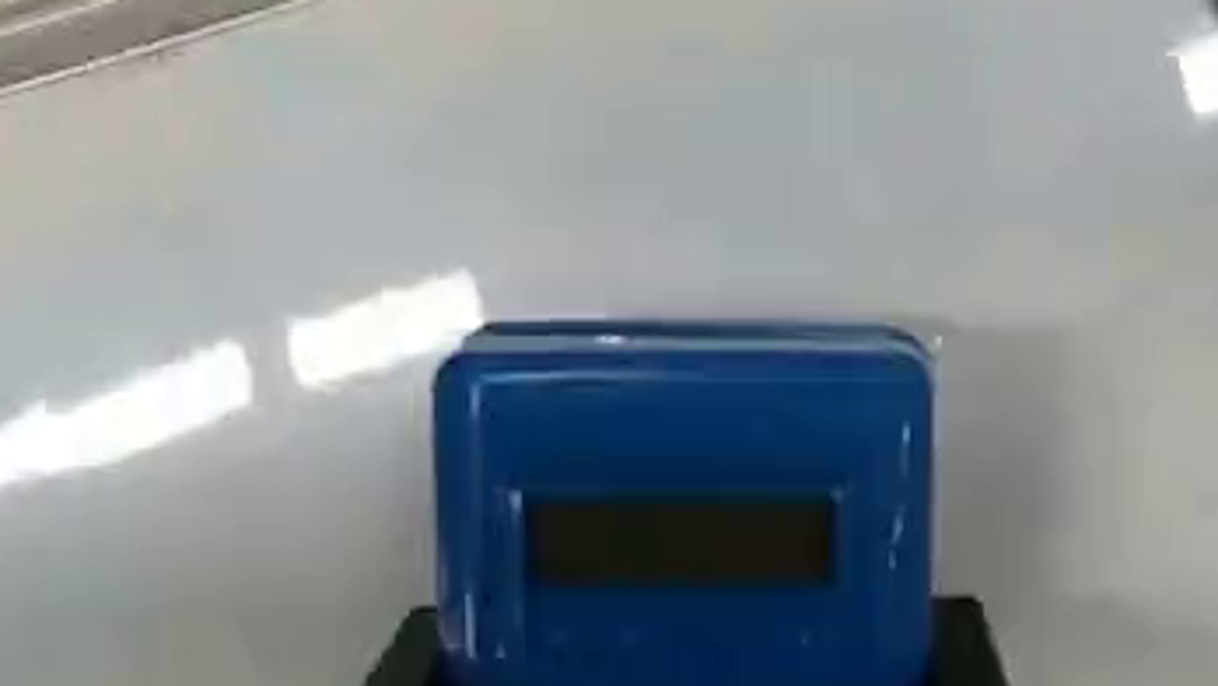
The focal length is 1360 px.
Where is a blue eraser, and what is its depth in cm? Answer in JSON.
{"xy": [684, 533], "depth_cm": 13.1}
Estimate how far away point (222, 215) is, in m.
0.19
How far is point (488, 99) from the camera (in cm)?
18.1
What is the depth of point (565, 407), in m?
0.13
